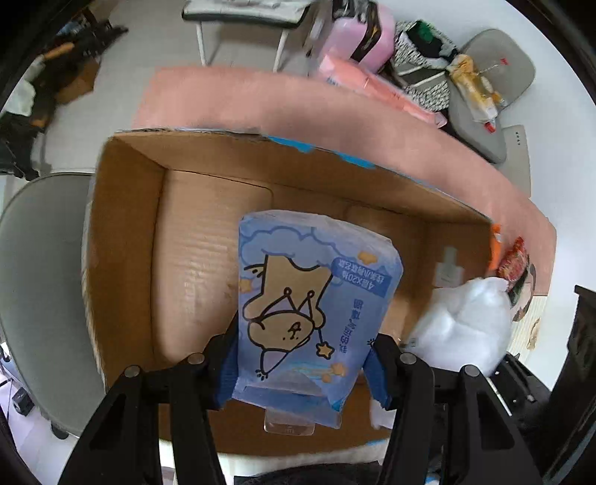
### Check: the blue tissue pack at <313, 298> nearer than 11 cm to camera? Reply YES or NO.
YES.

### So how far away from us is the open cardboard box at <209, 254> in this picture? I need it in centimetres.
21.0 cm.

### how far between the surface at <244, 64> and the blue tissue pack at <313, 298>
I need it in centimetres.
116.3 cm.

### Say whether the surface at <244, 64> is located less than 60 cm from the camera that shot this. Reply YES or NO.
NO.

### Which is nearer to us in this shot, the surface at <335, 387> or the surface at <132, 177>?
The surface at <335, 387>.

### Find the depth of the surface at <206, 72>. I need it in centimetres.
18.8 cm.

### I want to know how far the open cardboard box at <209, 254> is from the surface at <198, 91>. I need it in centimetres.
18.1 cm.

